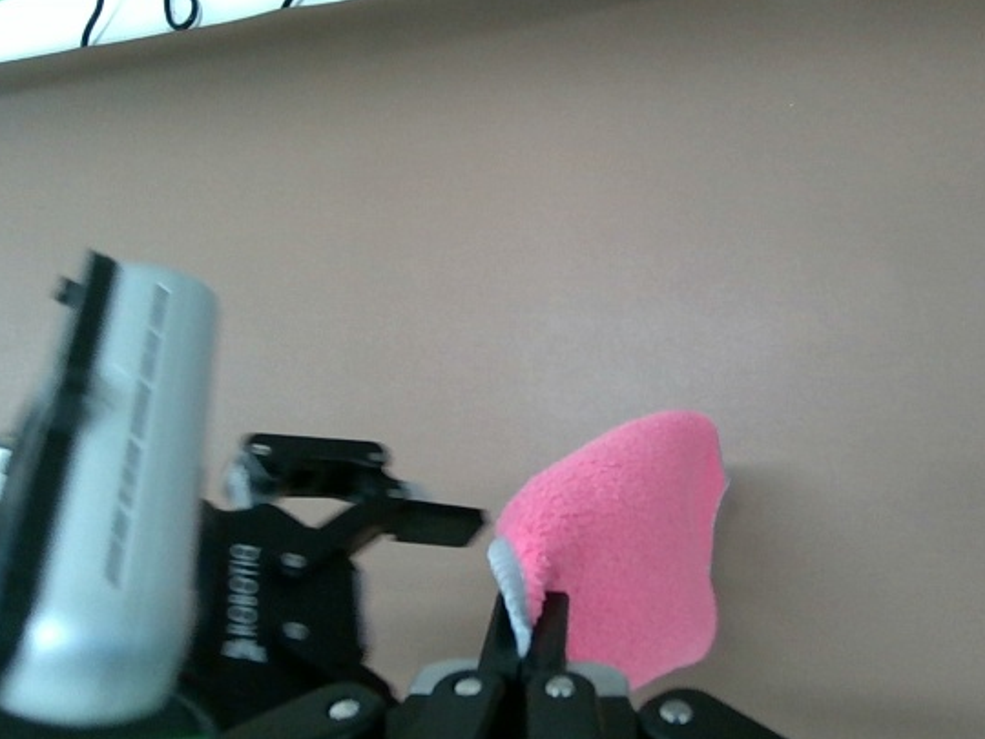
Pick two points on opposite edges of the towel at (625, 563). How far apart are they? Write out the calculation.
Actual span: about 6.5 cm
Edge pixels: (585, 446), (663, 675)
Apparent span = sqrt((663 - 585)^2 + (675 - 446)^2) = 242 px
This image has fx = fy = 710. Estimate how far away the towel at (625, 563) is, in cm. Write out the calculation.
Distance = focal length * actual span / apparent span = 710 * 6.5 / 242 = 19.1 cm
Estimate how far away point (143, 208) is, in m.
0.712
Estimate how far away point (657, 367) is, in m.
0.548
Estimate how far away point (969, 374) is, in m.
0.488
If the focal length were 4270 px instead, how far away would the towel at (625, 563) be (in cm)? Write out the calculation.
Distance = focal length * actual span / apparent span = 4270 * 6.5 / 242 = 114.7 cm
